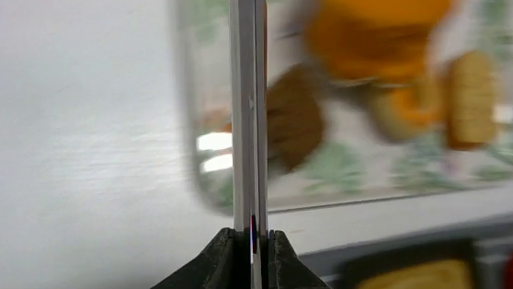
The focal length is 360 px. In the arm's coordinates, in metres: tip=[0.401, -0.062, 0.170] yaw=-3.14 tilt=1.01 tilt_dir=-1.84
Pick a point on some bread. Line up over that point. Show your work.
Bread: at (472, 92)
Where the gripper would land: (181, 229)
Error right in the image ~ 0.323 m
Error up in the image ~ 0.157 m
Image right, in the arm's axes = (cos(yaw), sin(yaw)) = (cos(-3.14), sin(-3.14)) = (-1.000, -0.002)
Image up, in the arm's axes = (-sin(yaw), cos(yaw)) = (0.002, -1.000)
Move = error right * image right + error up * image up = 0.323 * (-1.000, -0.002) + 0.157 * (0.002, -1.000) = (-0.323, -0.158) m
New position = tip + move = (0.401, -0.062) + (-0.323, -0.158) = (0.078, -0.220) m
Length of the move = sqrt((-0.323)**2 + (-0.158)**2) = 0.360 m
Lined up already (within 0.02 m)? 0.360 >= 0.02, so no
